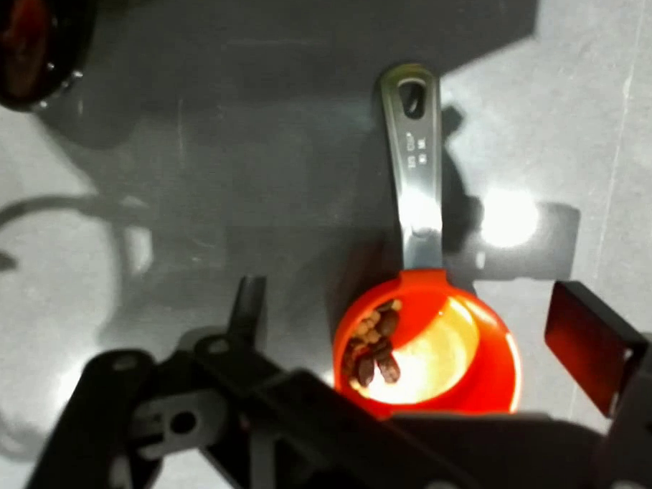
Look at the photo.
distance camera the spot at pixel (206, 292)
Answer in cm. 20.8
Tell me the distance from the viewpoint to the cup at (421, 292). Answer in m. 0.191
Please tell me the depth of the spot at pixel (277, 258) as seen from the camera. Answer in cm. 20.5
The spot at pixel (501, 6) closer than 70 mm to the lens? no
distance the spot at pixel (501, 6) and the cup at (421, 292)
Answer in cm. 10.2
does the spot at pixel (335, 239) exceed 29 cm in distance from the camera no
